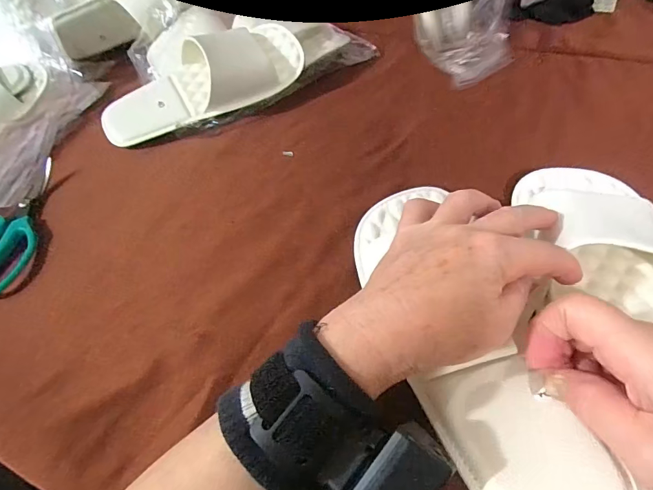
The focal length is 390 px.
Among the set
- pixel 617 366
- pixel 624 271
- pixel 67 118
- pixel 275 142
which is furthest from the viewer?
pixel 67 118

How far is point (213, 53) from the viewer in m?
0.39

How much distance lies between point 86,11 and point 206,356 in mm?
475

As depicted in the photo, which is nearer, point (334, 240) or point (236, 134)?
point (334, 240)

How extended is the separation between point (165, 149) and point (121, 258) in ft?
0.49

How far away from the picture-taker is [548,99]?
1.386 feet

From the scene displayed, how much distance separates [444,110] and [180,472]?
0.41 m

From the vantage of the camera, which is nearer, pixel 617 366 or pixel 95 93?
pixel 617 366

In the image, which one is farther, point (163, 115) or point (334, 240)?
point (163, 115)

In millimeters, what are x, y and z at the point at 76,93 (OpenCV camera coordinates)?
(-306, -185, 474)

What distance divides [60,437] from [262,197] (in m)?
0.23

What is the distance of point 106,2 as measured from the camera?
483 mm

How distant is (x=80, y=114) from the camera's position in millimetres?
459

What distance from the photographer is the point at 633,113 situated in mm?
395

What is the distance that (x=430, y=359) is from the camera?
0.18 meters

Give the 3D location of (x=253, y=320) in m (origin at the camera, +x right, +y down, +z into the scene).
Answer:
(-0.052, 0.054, 0.277)

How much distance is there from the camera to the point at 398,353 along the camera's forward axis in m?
0.18

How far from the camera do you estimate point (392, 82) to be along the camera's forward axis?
0.46 m

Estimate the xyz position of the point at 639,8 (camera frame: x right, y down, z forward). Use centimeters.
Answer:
(43.7, -33.0, 54.0)

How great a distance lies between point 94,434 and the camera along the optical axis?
0.24 m

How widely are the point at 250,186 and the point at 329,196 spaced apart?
8.0 centimetres

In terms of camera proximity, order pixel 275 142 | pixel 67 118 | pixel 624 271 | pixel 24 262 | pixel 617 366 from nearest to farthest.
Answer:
pixel 617 366 < pixel 624 271 < pixel 24 262 < pixel 275 142 < pixel 67 118

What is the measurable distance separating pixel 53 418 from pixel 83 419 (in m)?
0.02
